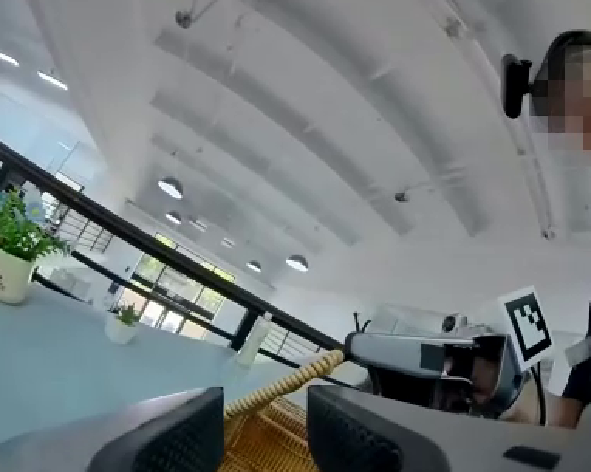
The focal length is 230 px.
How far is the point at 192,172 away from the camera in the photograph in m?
5.88

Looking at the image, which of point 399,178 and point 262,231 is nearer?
point 399,178

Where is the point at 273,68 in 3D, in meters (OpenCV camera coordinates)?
(-0.250, -2.318, 2.942)

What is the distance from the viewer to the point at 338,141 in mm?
3682

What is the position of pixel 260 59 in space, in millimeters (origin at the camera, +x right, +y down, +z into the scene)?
(-406, -2433, 2861)

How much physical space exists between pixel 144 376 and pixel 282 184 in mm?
5013

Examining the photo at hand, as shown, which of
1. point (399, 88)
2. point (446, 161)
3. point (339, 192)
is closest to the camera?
point (399, 88)

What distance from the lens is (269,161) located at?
4.82m

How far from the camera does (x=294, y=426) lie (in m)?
0.27

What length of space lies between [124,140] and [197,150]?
1.61 meters

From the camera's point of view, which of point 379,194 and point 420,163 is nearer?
point 420,163

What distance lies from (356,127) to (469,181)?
1739mm

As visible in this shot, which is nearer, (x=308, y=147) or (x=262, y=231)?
(x=308, y=147)

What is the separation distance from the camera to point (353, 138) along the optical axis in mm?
3479

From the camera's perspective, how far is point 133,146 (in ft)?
14.94

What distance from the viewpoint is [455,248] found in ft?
12.60

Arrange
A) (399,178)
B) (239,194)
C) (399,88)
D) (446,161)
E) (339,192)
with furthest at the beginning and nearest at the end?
(239,194) → (339,192) → (399,178) → (446,161) → (399,88)

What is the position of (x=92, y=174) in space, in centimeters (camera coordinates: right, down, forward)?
(-462.4, -163.3, 424.5)

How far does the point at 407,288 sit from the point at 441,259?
82.0cm

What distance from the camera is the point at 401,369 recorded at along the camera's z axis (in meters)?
0.16

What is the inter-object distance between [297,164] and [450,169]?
2636 mm

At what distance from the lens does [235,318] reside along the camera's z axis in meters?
7.29

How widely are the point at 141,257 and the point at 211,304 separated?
9.604 ft
